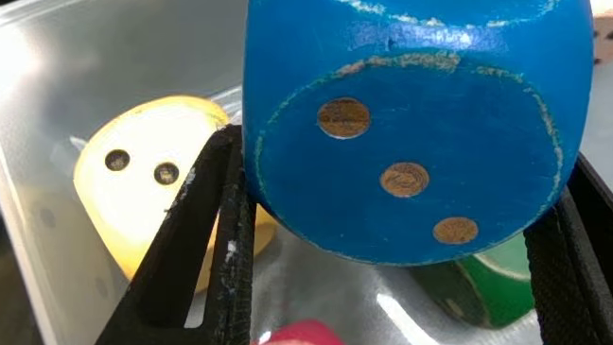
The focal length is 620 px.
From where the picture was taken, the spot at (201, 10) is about 9 inches away.
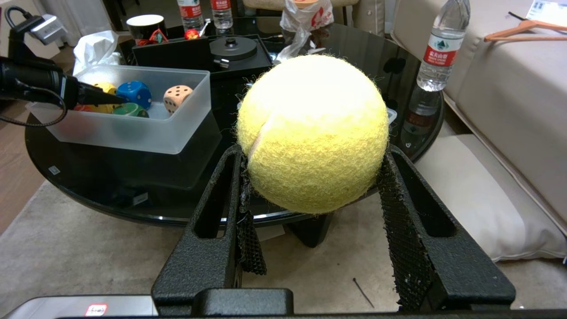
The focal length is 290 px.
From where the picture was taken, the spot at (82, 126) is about 19 inches away.
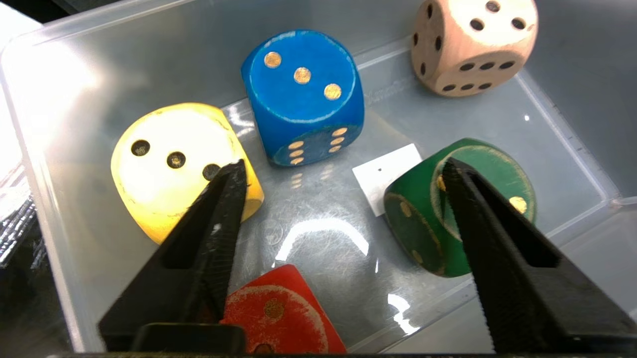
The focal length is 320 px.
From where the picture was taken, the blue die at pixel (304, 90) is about 6 inches away.
